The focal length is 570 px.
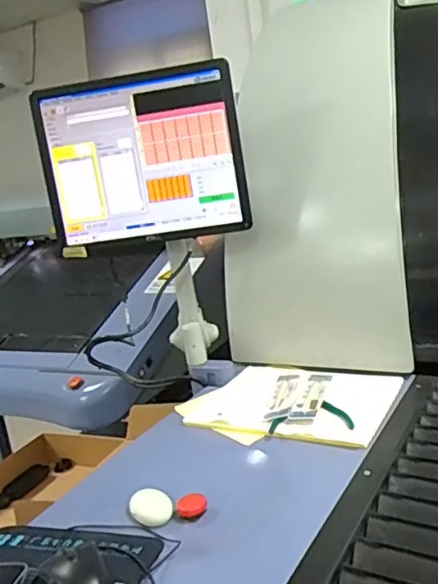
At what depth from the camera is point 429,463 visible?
0.765 meters

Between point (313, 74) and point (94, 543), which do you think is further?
point (313, 74)

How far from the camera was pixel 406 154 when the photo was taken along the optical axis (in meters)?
1.012

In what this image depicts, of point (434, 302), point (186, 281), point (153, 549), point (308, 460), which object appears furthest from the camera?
point (186, 281)

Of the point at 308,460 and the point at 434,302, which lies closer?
the point at 308,460

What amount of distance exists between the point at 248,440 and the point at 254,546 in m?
0.238

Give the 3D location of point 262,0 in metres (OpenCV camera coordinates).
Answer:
(0.156, -1.042, 1.968)

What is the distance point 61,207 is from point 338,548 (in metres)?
0.789

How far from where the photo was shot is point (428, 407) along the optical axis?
2.964ft

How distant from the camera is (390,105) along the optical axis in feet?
3.445

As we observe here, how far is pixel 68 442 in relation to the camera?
1.540 m

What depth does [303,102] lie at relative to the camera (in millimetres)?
1205

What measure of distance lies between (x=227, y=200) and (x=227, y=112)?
162 millimetres

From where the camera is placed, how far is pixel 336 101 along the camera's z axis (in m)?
1.196

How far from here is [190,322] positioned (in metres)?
1.173

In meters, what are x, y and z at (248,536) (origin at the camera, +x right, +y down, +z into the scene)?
(0.036, 0.290, 0.700)

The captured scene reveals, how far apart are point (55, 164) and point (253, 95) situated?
0.450m

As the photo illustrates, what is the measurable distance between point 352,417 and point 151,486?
1.042ft

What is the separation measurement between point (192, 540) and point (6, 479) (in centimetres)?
87.8

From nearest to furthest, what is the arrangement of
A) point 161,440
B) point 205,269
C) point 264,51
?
point 161,440 → point 264,51 → point 205,269

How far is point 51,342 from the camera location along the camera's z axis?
2068 mm

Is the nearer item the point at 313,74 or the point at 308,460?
the point at 308,460

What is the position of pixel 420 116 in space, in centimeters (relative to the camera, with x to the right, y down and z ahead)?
(35.9, -31.3, 97.7)
